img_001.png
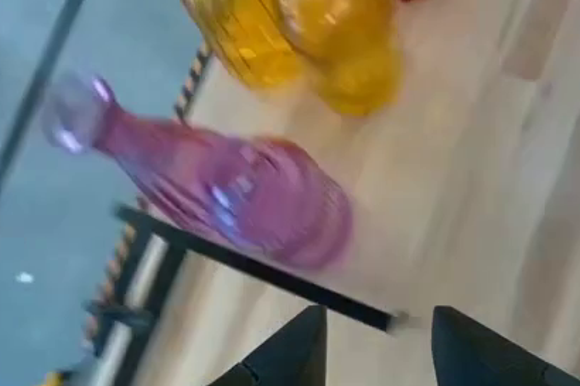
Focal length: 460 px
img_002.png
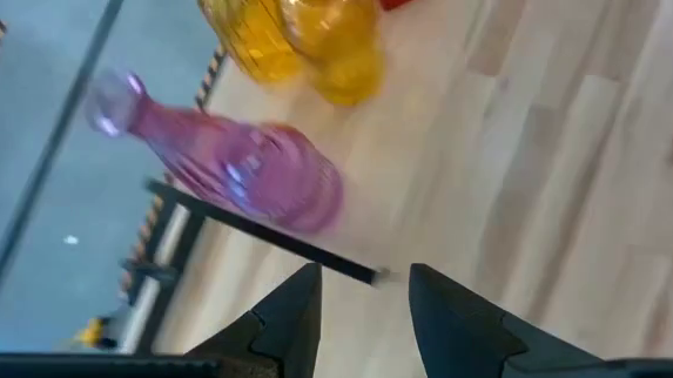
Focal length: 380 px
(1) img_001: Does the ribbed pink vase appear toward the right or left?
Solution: Left
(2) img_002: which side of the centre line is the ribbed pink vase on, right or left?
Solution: Left
